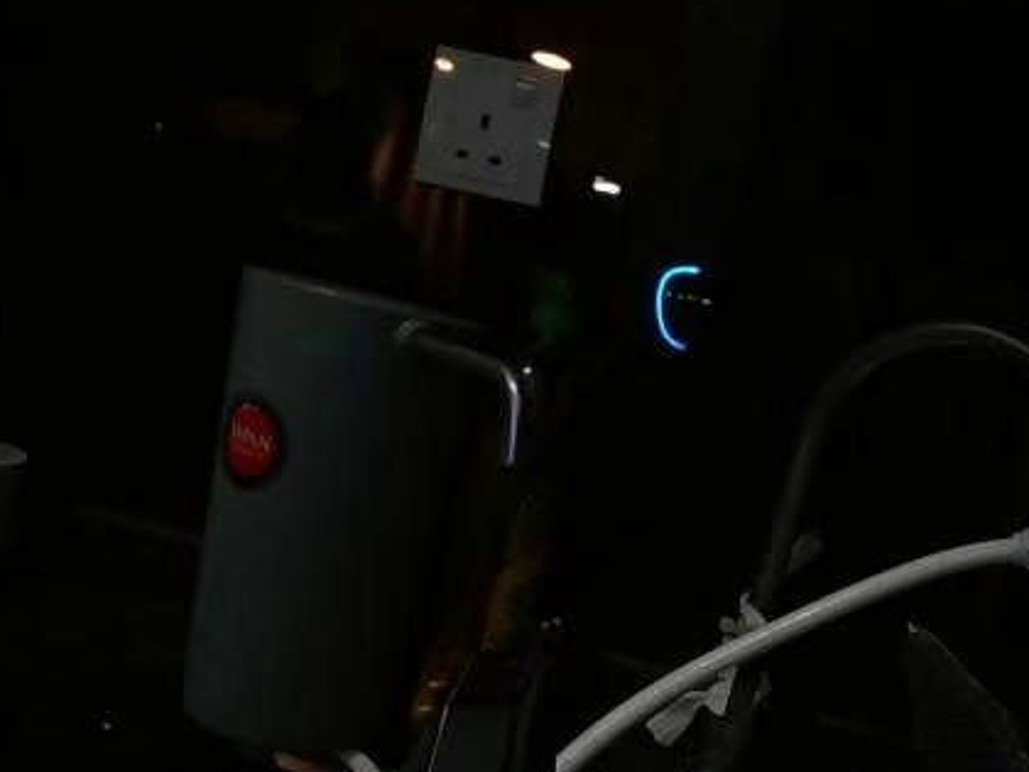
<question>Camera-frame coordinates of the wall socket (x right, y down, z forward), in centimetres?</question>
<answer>[-9.9, -22.5, 59.8]</answer>
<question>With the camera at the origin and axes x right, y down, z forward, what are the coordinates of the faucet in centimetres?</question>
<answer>[14.2, -7.7, 49.6]</answer>
